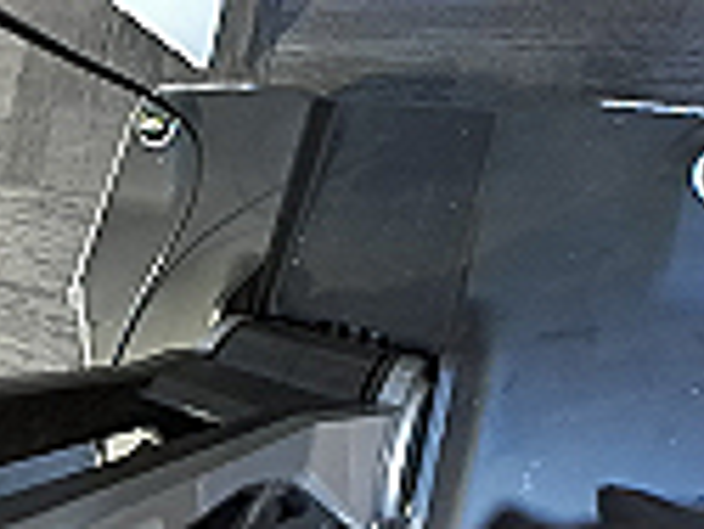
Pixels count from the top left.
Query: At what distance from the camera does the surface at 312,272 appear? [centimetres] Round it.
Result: Around 48 centimetres
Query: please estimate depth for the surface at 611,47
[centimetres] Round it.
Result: Around 65 centimetres
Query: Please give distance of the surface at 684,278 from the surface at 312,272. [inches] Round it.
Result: Around 12 inches
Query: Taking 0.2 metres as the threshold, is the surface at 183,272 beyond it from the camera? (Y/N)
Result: Y
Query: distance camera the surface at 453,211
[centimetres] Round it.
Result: Around 45 centimetres
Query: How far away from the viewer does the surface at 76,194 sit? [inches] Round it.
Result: Around 37 inches
